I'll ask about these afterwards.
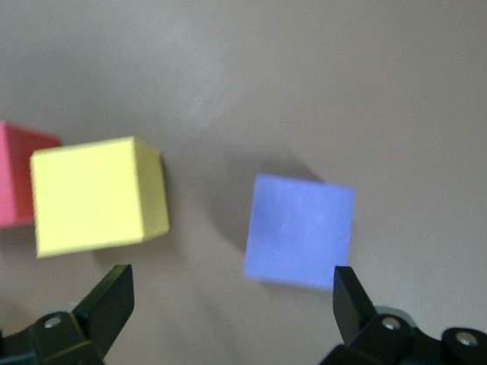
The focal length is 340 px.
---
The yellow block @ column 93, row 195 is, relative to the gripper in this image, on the left.
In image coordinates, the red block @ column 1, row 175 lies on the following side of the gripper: left.
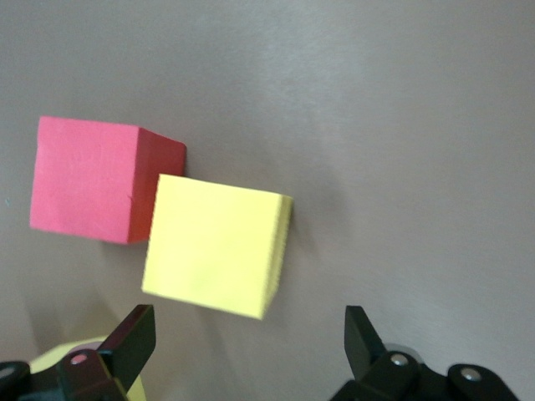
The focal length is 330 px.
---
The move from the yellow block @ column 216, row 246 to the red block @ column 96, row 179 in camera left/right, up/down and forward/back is 0.064 meters left, 0.033 meters up and 0.010 meters forward.
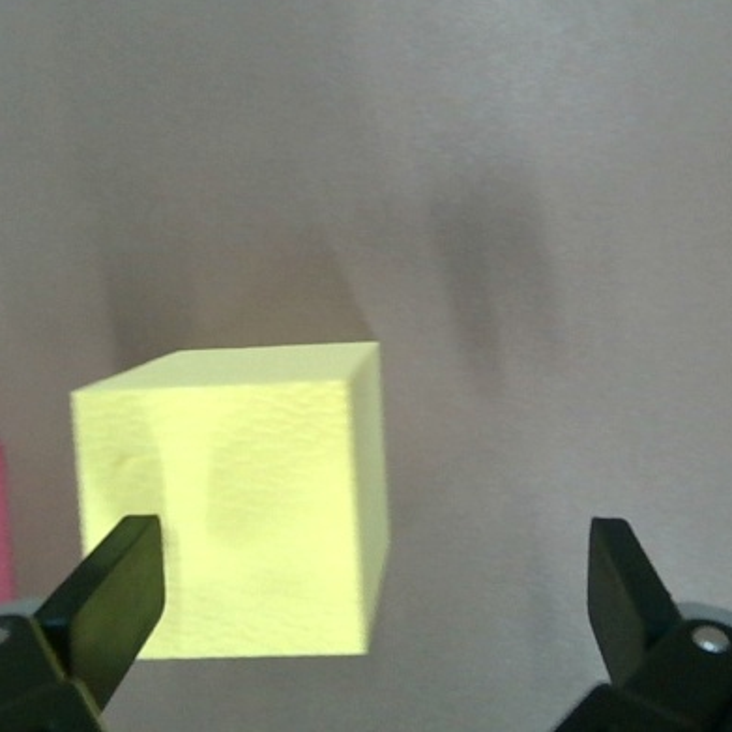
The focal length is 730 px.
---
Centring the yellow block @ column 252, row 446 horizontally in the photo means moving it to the right.
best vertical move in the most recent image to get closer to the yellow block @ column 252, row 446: up
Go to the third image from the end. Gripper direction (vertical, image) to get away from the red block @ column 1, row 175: down.
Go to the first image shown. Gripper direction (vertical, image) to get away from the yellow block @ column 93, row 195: down.
